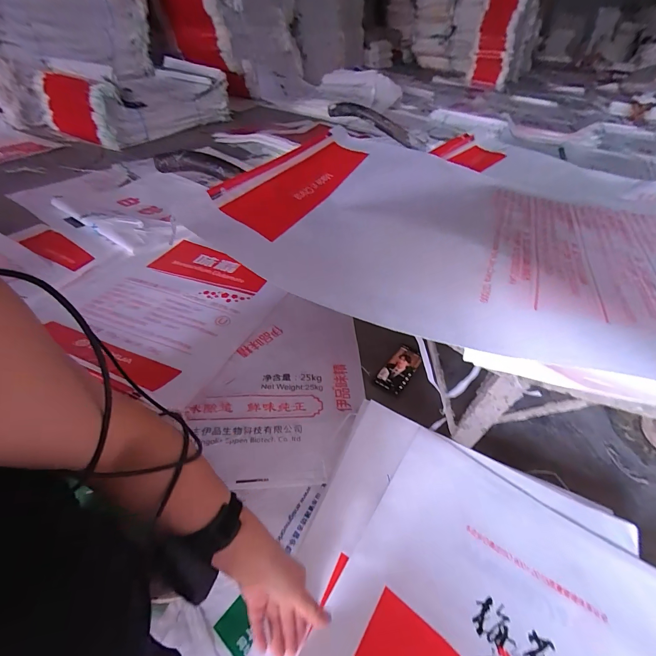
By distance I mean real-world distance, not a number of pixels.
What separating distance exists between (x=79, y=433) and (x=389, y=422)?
20.40 inches

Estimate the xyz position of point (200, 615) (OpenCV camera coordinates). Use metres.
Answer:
(-0.198, 0.447, 0.519)

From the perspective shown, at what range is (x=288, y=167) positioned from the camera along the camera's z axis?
57.1 cm

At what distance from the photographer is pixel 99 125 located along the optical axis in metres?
1.83

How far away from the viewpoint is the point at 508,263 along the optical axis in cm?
39.9

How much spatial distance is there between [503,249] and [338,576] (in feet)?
1.78

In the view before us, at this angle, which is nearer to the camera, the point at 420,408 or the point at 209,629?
the point at 209,629

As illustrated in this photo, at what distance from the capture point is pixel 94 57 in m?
1.90

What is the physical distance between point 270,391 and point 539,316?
1.958 ft

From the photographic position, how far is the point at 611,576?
514 millimetres

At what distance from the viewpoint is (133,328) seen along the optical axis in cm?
87.8

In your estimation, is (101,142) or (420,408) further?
(101,142)

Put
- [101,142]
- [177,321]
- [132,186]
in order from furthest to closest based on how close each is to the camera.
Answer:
[101,142], [132,186], [177,321]

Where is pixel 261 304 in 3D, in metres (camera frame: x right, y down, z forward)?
(-0.192, -0.069, 0.974)

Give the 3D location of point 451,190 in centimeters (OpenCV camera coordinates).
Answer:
(22.6, -25.2, 60.9)

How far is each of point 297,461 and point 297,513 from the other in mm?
94

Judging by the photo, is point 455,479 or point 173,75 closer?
point 455,479

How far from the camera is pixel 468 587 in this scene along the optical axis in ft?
1.69

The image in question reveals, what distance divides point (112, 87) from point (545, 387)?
2.41 metres

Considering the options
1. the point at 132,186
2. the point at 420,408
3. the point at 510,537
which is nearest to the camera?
the point at 510,537

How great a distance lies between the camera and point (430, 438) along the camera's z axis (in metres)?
0.64

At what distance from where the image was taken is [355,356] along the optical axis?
853 mm

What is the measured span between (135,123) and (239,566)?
2.42 meters
